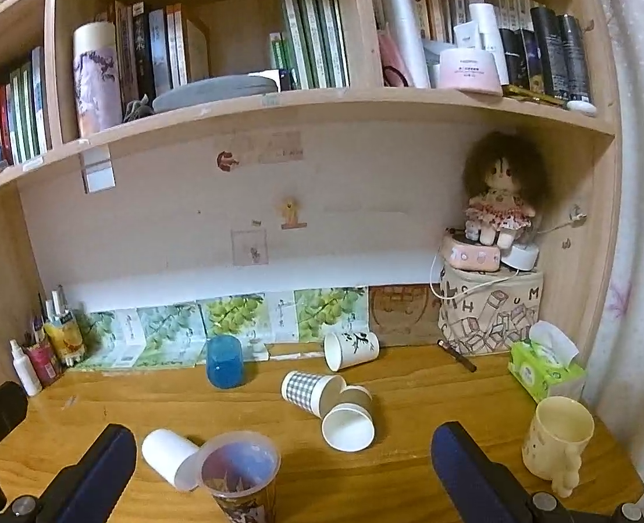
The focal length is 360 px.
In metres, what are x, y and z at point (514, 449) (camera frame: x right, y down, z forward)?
(0.289, 0.254, 0.413)

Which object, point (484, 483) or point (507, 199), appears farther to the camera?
point (507, 199)

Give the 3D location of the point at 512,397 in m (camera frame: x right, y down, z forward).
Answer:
(0.334, 0.216, 0.520)

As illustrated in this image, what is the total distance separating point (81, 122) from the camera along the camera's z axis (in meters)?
0.369

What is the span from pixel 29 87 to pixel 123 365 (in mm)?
622

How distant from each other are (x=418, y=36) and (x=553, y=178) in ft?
1.220

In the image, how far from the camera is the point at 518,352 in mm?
558

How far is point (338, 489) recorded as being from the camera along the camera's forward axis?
15.10 inches

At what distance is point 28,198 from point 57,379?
44.3cm

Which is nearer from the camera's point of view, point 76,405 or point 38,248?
point 76,405

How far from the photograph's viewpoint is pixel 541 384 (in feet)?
1.564

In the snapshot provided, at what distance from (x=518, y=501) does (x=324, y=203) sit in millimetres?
660

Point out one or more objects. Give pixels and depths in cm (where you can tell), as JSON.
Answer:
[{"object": "printed cup", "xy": [350, 349], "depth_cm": 61.7}, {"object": "printed bag", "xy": [493, 301], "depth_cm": 61.6}, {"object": "checked cup", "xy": [313, 390], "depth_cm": 49.7}, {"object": "blue cup", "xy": [225, 361], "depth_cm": 59.2}, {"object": "patterned plastic cup", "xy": [244, 484]}, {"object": "white cup", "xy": [170, 456], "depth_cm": 37.4}]

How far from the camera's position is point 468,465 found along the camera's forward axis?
0.082m

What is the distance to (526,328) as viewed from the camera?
636 mm

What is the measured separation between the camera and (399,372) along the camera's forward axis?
62.1 centimetres

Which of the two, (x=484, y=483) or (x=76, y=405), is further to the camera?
(x=76, y=405)

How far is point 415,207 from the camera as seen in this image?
2.322 ft
